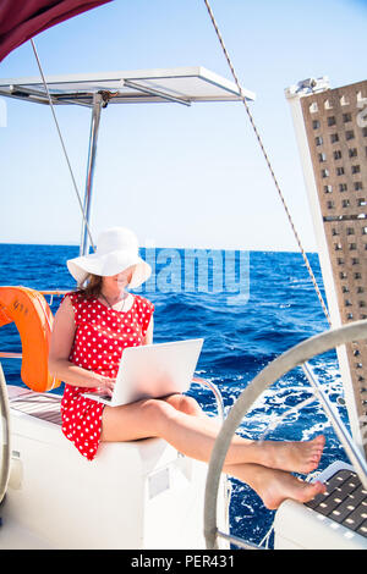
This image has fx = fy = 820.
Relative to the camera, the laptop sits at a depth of 3.31 meters.
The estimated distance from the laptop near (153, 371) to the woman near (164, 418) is 0.20 meters.
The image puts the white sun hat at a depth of 3.57 meters.
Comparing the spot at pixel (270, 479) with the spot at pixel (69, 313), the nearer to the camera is the spot at pixel (270, 479).
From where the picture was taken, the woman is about 3.21 meters away.
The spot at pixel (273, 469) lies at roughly 2.94 meters from the camera.
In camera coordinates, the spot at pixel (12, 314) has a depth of 4.15 meters.
